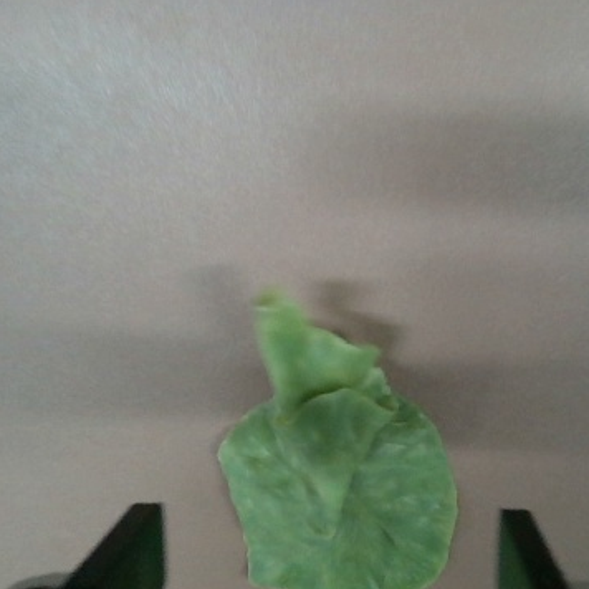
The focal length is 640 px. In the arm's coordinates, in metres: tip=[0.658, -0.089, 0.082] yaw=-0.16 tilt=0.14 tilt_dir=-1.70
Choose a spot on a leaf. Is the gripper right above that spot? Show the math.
Leaf: at (335, 490)
Where the gripper would land: (343, 432)
Offset right in the picture ≈ -0.004 m
Offset up in the picture ≈ -0.027 m
Picture right, in the arm's axes = (cos(yaw), sin(yaw)) = (cos(-0.16), sin(-0.16)) = (0.987, -0.159)
Picture up, in the arm's axes = (-sin(yaw), cos(yaw)) = (0.159, 0.987)
Move = offset right × picture right + offset up × picture up = -0.004 × (0.987, -0.159) + (-0.027) × (0.159, 0.987) = (-0.008, -0.026) m
Target = tip + move = (0.658, -0.089) + (-0.008, -0.026) = (0.650, -0.115) m
Distance to move = √((-0.008)² + (-0.026)²) = 0.027 m
Lined up (within 0.02 m)? 0.027 ≥ 0.02, so no
